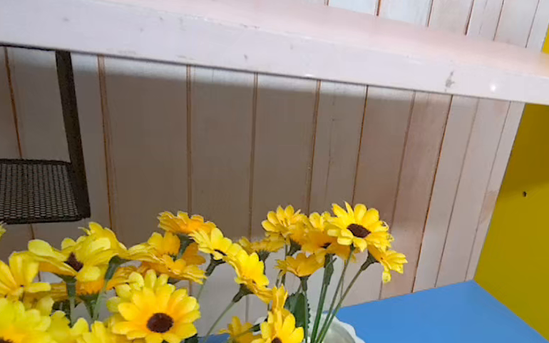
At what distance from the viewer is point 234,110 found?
55.8 centimetres

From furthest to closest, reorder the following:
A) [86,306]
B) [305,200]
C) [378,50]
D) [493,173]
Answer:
1. [493,173]
2. [305,200]
3. [86,306]
4. [378,50]

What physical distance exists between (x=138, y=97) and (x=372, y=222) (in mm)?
323

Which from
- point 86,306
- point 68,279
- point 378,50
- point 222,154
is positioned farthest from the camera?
point 222,154

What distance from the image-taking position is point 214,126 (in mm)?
556

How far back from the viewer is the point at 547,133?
17.89 inches

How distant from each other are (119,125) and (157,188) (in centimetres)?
6.8

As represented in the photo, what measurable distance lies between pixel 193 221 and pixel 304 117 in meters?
0.307

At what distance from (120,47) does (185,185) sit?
41.7 cm

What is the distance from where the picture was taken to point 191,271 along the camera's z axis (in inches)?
10.89

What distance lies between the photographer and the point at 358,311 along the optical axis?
47.4 cm

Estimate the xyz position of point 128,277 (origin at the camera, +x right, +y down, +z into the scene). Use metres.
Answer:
(-0.069, 0.051, 0.262)

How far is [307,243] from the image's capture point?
1.074 feet

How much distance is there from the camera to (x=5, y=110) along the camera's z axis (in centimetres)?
49.1

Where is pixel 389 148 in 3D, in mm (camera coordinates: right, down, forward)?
(155, -28, 642)

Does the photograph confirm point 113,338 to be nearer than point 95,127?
Yes

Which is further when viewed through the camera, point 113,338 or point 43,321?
point 113,338

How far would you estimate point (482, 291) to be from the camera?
0.526 meters

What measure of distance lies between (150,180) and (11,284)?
1.064 ft

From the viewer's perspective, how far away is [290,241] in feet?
1.109

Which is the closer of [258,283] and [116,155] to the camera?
[258,283]

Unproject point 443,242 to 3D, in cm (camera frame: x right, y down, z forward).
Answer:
(27.2, 10.5, 73.6)

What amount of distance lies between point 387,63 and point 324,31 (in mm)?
28
